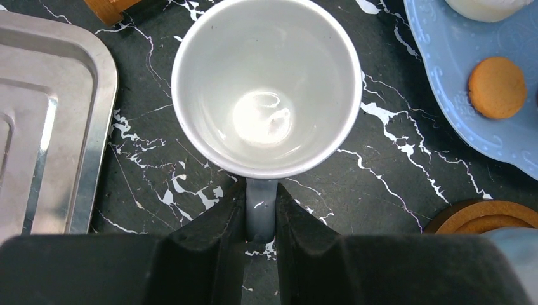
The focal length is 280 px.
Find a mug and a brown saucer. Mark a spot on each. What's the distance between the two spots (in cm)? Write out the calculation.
Mug: pixel (268, 81), depth ≈ 12.0 cm
Brown saucer: pixel (475, 216), depth ≈ 18.3 cm
Offset in the image plane ≈ 15.9 cm
Depth offset = 18.3 - 12.0 = 6.3 cm
Straight-line distance = √(offset in the image plane² + depth offset²) = √(15.9² + 6.3²) = 17.1 cm
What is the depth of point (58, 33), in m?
0.175
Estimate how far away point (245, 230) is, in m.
0.120
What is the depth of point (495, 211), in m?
0.184
